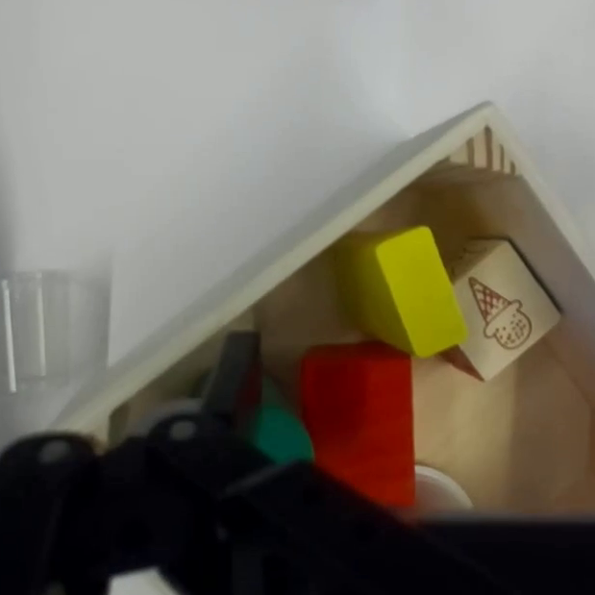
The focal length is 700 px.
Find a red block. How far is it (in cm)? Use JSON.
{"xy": [353, 374], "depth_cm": 19.8}
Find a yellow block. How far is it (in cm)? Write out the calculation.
Location: (396, 290)
Opposite edges: (376, 234), (418, 355)
Size in the image = √((418 − 376)² + (355 − 234)²) = 128 px
True size ≈ 3.2 cm
Depth = focal length × true size ÷ size in the image = 700 × 3.2 ÷ 128 = 17.5 cm
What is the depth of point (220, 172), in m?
0.223
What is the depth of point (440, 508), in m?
0.234
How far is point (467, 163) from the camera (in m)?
0.177
